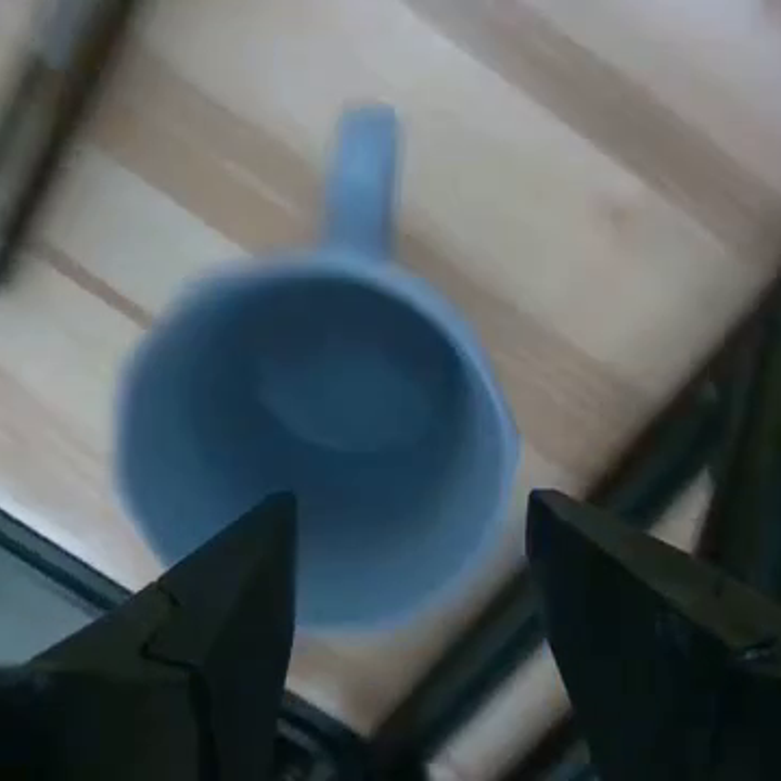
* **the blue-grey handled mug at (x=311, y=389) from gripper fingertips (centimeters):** 11.2
